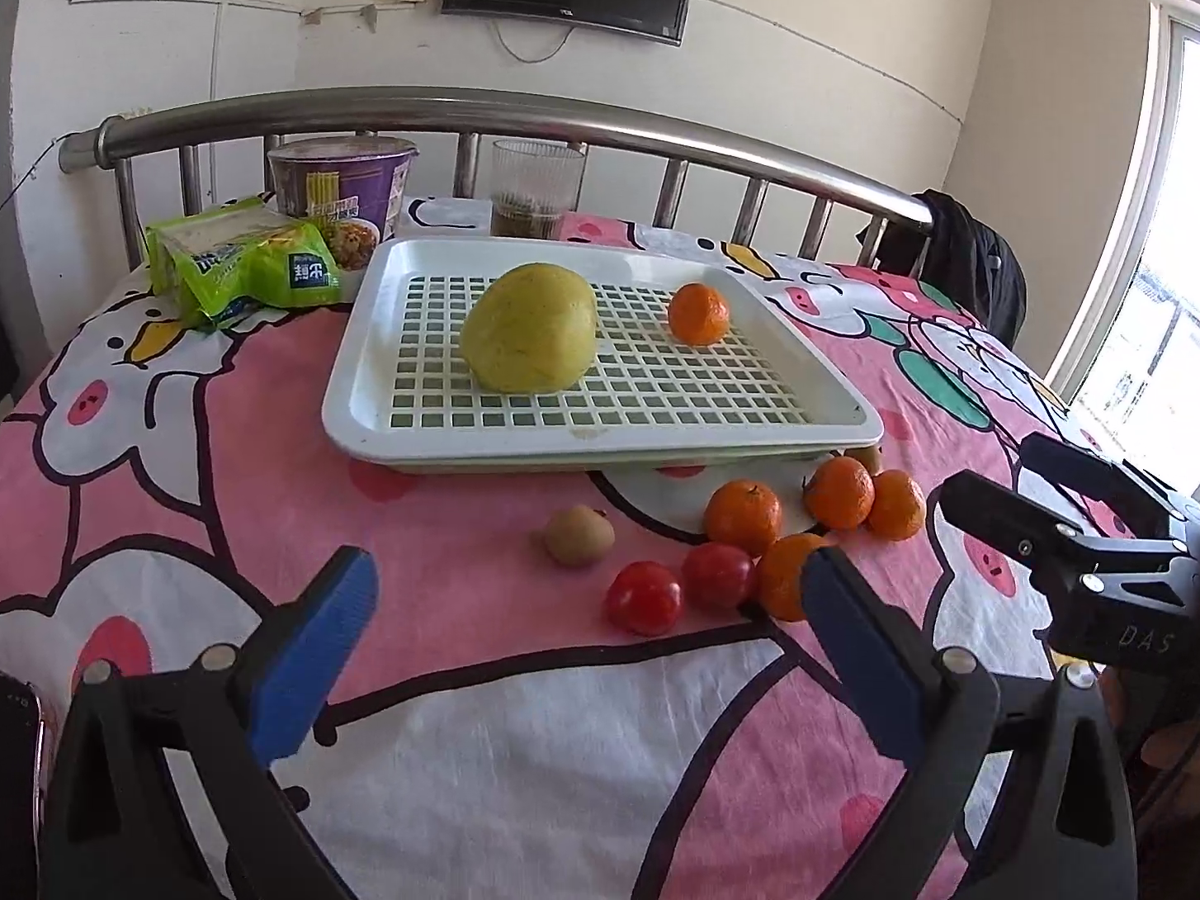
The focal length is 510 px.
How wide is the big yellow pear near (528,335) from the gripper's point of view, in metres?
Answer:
Around 0.067m across.
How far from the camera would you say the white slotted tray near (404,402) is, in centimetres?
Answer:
Maybe 25.5cm.
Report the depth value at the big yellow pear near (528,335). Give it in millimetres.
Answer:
About 234mm.
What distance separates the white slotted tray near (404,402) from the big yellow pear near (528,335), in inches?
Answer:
That's roughly 3.1in.
